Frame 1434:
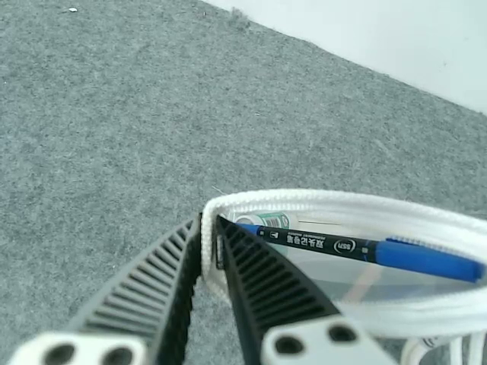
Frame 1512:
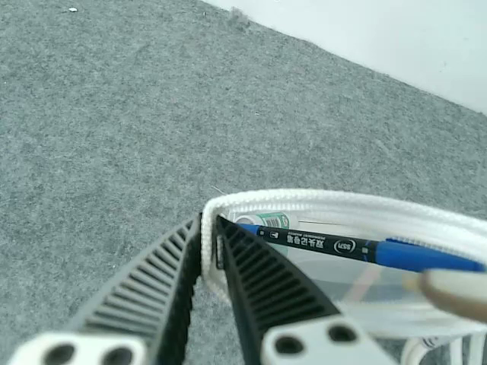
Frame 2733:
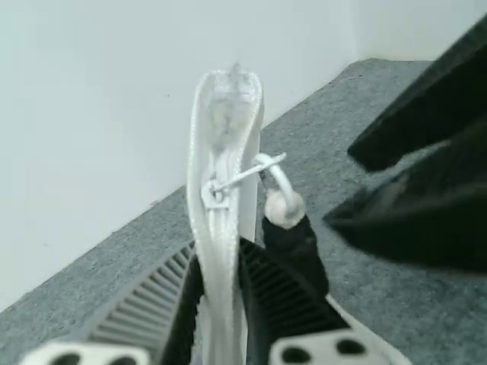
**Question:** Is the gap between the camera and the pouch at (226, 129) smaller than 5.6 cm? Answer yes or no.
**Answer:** no

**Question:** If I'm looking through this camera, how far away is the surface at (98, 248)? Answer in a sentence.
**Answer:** The surface at (98, 248) appears at a camera distance of 42.5 cm.

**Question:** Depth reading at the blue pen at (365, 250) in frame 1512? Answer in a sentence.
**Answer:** The blue pen at (365, 250) in frame 1512 has a depth from the camera of 15.3 cm.

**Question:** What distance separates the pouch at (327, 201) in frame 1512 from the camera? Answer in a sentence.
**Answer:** The distance from the camera to the pouch at (327, 201) in frame 1512 is 15.8 cm.

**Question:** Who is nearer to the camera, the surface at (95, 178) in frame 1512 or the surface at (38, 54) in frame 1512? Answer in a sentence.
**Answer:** Looking at the surface at (95, 178) in frame 1512 and the surface at (38, 54) in frame 1512, the camera sits closer to the surface at (95, 178) in frame 1512.

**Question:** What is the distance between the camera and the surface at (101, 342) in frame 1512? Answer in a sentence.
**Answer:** The surface at (101, 342) in frame 1512 sits 7.1 cm from the camera.

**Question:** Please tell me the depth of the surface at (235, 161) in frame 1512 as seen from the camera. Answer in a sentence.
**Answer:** Relative to the camera, the surface at (235, 161) in frame 1512 sits at a depth of 33.5 cm.

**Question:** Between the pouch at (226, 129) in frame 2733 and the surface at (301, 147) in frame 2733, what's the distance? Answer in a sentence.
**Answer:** The segment joining the pouch at (226, 129) in frame 2733 and the surface at (301, 147) in frame 2733 has a length of 32.5 cm.

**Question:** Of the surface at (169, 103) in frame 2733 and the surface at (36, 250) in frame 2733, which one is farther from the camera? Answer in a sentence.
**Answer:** Of the surface at (36, 250) in frame 2733 and the surface at (169, 103) in frame 2733, the camera is farther from the surface at (169, 103) in frame 2733.

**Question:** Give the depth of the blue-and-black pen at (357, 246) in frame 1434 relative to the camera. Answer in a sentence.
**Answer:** The image puts the blue-and-black pen at (357, 246) in frame 1434 at a depth of 15.0 cm.

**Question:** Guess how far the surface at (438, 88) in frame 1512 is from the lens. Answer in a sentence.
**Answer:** The surface at (438, 88) in frame 1512 is at a depth of 41.8 cm.

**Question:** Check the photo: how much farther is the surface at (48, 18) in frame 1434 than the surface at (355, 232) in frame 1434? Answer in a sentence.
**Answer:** Along the optical axis, the surface at (48, 18) in frame 1434 lies beyond the surface at (355, 232) in frame 1434 by 23.4 cm.

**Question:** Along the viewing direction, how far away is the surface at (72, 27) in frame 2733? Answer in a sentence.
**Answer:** The surface at (72, 27) in frame 2733 has a depth from the camera of 38.9 cm.

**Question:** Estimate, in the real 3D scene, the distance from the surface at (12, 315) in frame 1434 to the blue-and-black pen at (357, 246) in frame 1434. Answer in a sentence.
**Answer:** In the real scene, the surface at (12, 315) in frame 1434 and the blue-and-black pen at (357, 246) in frame 1434 are separated by 24.8 cm, point to point.

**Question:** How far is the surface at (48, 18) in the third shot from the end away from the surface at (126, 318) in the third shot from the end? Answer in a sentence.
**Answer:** In the real scene, the surface at (48, 18) in the third shot from the end and the surface at (126, 318) in the third shot from the end are separated by 42.6 cm, point to point.

